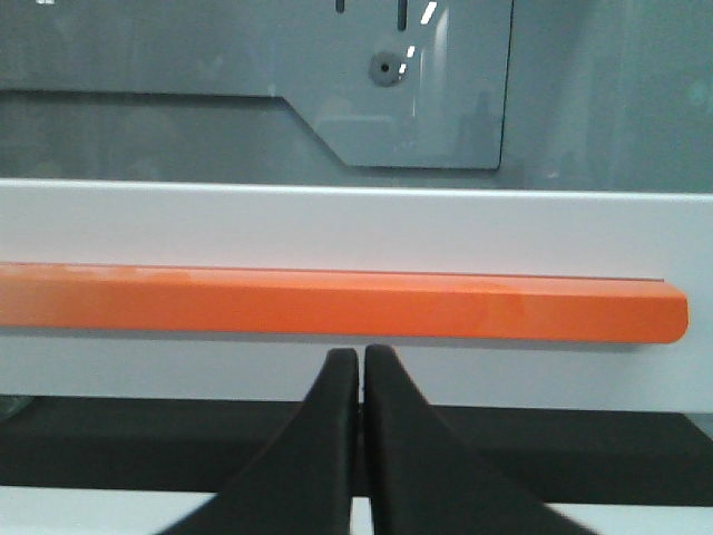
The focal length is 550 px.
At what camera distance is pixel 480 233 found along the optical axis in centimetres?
23.9

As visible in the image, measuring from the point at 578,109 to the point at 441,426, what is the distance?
871 millimetres

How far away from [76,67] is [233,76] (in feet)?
0.852

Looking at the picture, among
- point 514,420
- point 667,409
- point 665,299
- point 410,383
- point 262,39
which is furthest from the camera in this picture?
point 262,39

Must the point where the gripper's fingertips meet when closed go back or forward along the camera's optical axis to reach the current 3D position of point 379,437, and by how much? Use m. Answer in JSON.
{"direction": "back", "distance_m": 0.035}

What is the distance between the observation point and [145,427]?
36.5 centimetres

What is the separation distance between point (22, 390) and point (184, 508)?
93mm

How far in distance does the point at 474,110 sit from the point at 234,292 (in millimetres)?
780

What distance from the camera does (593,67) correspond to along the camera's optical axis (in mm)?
831

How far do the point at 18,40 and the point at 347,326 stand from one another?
0.952 meters

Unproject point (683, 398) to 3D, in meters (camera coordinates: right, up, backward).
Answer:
(0.146, -0.066, -0.246)

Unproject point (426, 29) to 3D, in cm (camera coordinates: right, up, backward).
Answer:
(11.5, 35.5, -89.2)

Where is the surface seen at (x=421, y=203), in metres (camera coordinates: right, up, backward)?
(0.029, 0.020, -0.238)

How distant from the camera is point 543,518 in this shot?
0.059m

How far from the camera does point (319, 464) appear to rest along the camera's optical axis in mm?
74

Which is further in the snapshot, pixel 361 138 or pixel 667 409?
pixel 361 138

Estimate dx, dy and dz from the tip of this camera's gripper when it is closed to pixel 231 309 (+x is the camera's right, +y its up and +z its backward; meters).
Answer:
(-0.052, 0.005, -0.112)

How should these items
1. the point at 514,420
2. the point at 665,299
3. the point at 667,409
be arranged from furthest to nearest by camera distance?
the point at 514,420 > the point at 667,409 > the point at 665,299

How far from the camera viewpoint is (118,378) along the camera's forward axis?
9.98 inches

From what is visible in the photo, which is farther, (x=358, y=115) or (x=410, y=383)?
(x=358, y=115)

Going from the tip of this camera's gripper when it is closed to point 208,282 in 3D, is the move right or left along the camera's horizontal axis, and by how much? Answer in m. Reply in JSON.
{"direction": "left", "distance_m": 0.061}

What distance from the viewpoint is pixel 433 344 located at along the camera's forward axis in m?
0.244

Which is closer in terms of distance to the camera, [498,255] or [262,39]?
[498,255]

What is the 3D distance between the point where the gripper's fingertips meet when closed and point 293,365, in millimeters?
132

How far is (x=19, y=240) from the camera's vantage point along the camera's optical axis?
0.816ft

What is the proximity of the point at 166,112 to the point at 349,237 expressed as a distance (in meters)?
0.806

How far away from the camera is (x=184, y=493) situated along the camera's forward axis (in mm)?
304
